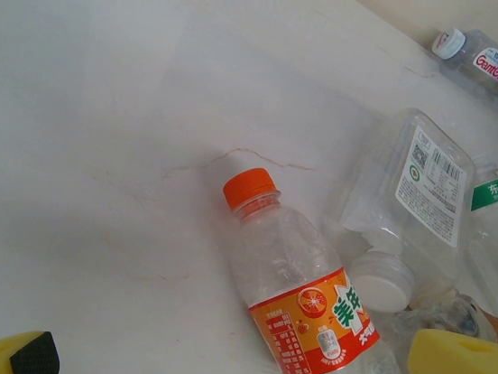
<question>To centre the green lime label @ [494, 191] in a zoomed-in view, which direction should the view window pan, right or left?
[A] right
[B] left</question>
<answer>[A] right</answer>
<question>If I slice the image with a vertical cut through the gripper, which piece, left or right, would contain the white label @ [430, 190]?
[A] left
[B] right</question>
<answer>[B] right</answer>
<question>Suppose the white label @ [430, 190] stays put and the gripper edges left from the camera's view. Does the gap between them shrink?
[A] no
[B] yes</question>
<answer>[A] no</answer>
